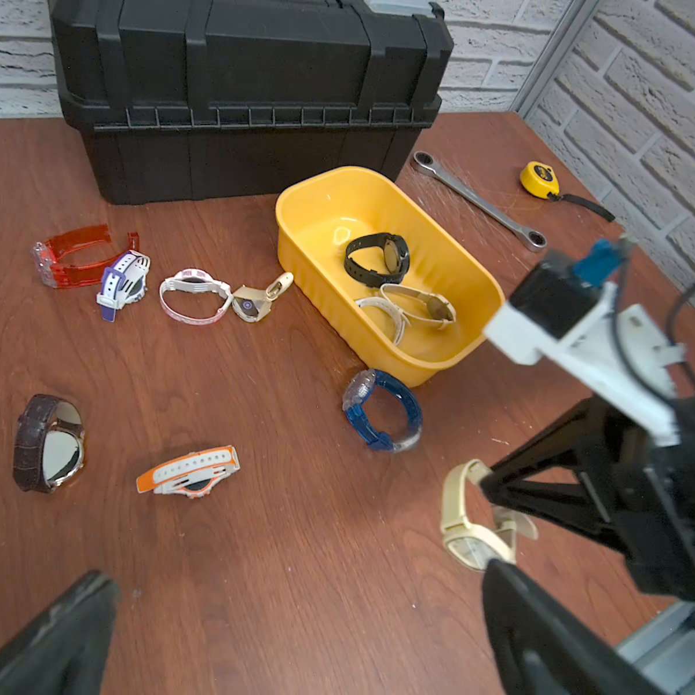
Relative to the jaws, the side-to-side position of the black watch located at <395, 249> is 10 centimeters to the right.
The lateral offset of the brown-strapped watch located at <51, 432> from the gripper fingertips is 18 centimeters to the left.
Pointing the fingers straight at the storage box located at <221, 97> calls for a shift of 8 centimeters to the left and 13 centimeters up.
From the lens, the storage box located at <221, 97> is about 38 centimeters away.
